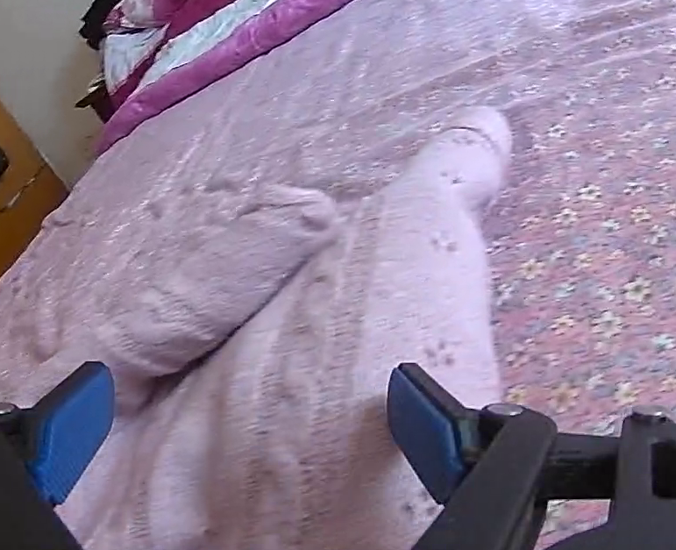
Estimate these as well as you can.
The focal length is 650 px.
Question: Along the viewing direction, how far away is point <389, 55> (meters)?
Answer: About 0.663 m.

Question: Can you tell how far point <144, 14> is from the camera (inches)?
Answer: Point <144, 14> sits about 72.6 in away.

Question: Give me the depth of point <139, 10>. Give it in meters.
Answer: I'd say 1.849 m.

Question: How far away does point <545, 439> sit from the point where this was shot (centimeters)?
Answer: About 9.2 cm.

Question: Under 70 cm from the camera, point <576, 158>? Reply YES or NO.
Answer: YES.

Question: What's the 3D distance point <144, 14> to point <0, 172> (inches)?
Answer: About 37.3 in.

